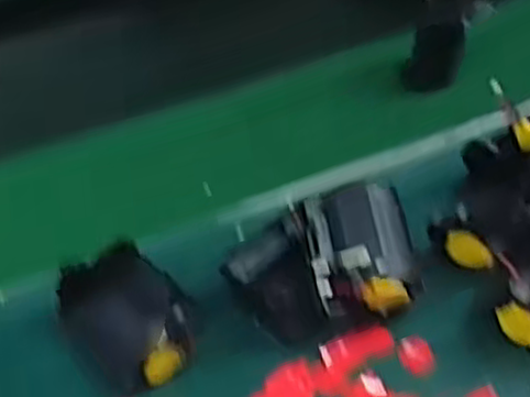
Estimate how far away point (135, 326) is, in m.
0.416
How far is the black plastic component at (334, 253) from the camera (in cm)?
43.9
